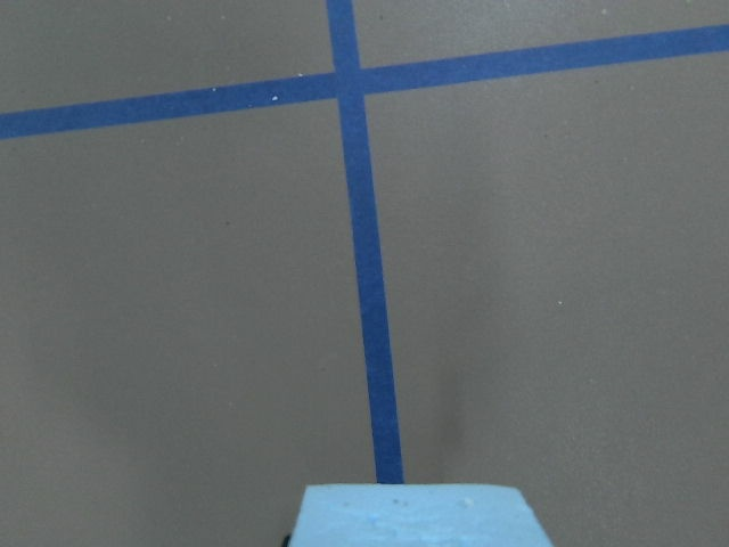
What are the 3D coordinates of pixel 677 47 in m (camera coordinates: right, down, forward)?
(0.116, -0.083, 0.194)

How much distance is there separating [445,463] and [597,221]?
0.343 ft

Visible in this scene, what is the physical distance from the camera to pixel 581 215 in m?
0.193

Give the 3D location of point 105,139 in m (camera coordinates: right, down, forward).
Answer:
(-0.099, -0.050, 0.200)

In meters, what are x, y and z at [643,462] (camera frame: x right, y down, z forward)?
(0.101, 0.069, 0.190)

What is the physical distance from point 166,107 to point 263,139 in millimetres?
39

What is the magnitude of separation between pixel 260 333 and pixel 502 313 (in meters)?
0.090

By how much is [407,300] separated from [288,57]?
0.335ft

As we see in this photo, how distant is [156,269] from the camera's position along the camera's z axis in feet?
0.650

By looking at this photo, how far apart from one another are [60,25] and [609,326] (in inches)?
9.34

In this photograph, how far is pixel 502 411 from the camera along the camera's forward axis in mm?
192

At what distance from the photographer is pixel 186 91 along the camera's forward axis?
0.656ft

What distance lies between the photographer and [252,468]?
195 mm

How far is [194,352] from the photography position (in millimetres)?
197

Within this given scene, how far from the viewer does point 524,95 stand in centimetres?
19.5

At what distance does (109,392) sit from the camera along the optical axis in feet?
0.648

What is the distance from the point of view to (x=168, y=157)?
199mm
